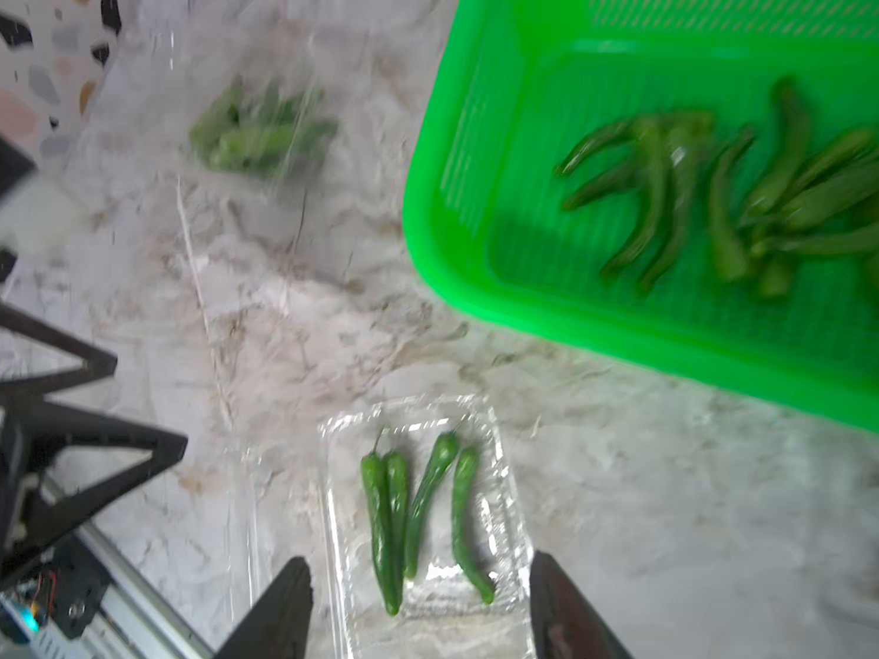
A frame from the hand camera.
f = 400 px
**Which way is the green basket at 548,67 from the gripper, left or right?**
Right

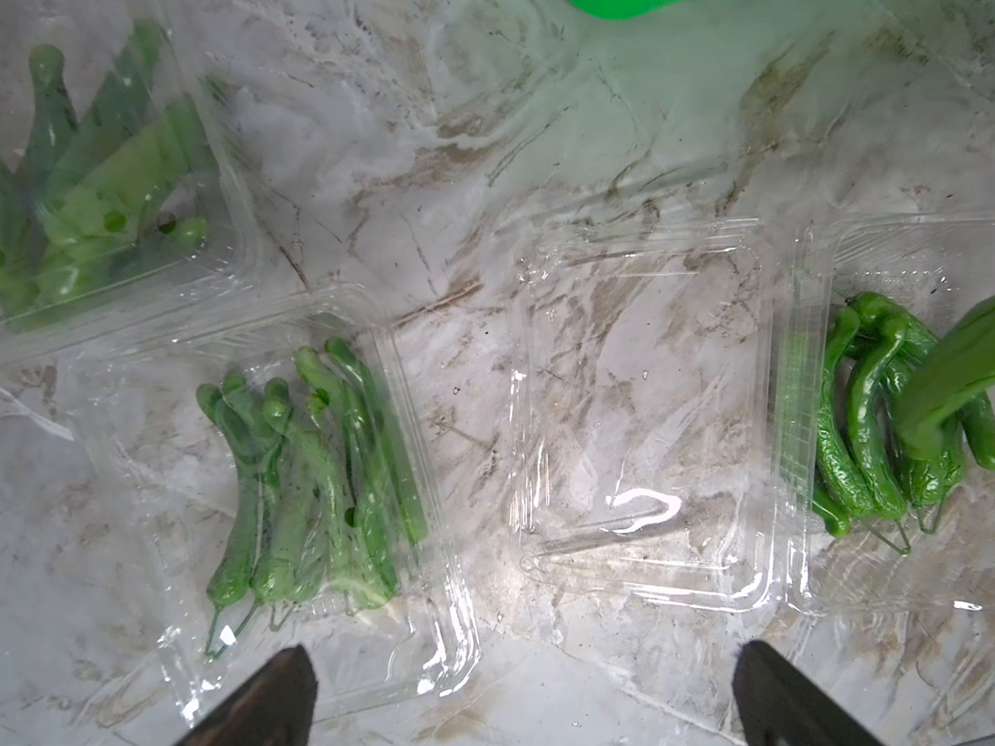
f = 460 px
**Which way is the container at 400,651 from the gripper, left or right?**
Left

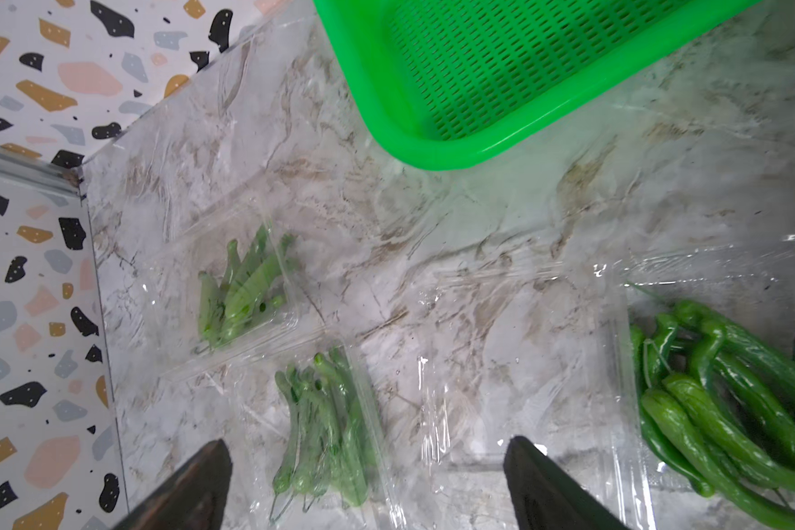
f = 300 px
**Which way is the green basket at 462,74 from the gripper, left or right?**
Right

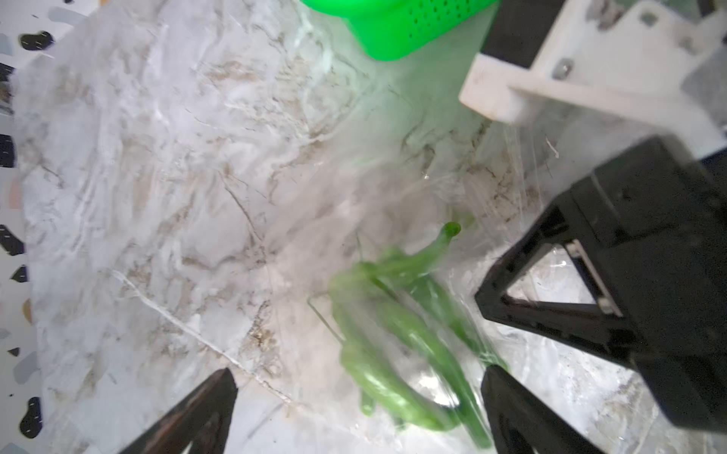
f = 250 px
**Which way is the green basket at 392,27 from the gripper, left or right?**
Right

